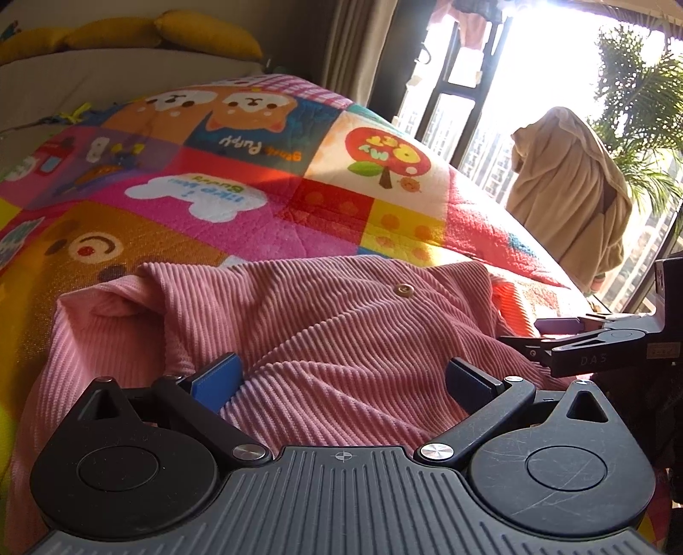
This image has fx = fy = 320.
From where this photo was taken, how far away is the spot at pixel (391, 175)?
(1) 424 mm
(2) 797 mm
1

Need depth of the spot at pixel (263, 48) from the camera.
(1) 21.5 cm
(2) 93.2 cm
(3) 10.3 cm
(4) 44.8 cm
2

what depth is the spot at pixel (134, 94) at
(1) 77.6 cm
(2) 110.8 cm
1

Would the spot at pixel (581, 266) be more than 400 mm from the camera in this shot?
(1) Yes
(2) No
1

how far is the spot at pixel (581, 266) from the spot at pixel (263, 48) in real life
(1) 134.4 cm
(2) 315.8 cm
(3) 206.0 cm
1

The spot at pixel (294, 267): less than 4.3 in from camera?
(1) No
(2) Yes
1

